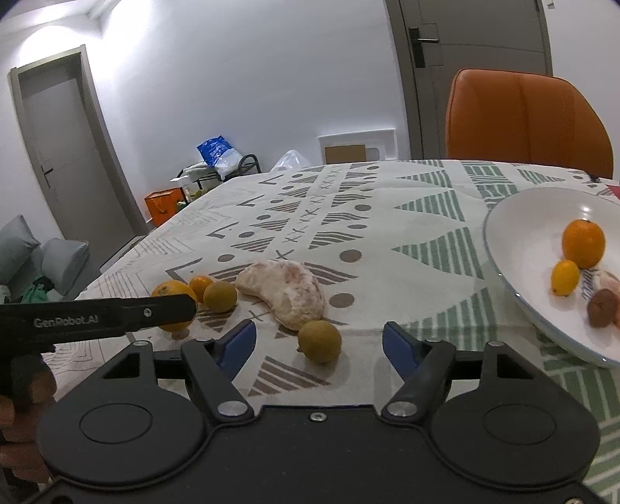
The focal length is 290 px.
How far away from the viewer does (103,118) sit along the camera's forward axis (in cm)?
182.3

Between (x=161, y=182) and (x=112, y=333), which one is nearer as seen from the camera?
(x=112, y=333)

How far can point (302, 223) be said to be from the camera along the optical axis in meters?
0.319

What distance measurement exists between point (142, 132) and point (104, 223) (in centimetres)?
90.3

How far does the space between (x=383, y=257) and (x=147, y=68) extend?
2495 millimetres

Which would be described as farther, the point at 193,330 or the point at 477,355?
the point at 193,330

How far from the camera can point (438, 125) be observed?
4.514 ft

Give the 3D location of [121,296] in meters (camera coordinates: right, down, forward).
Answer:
(-0.231, 0.046, 0.282)

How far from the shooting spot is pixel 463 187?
1.022 feet

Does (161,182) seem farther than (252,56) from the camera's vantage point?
Yes

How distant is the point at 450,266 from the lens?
212 mm

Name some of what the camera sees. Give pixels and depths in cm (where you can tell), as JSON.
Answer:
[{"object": "small yellow fruit", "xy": [564, 278], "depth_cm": 14.3}, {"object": "brownish round fruit", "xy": [220, 296], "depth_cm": 22.1}, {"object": "brown fruit", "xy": [603, 308]}, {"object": "white plate", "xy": [515, 248], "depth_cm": 18.7}]

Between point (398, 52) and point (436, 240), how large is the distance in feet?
4.809

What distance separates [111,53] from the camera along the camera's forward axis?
1.601 m

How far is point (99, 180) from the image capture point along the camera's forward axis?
2016 mm

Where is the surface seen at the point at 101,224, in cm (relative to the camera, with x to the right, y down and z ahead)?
(-198.1, -29.4, 209.3)

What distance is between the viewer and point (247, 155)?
1.782 m

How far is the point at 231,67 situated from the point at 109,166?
147.9cm
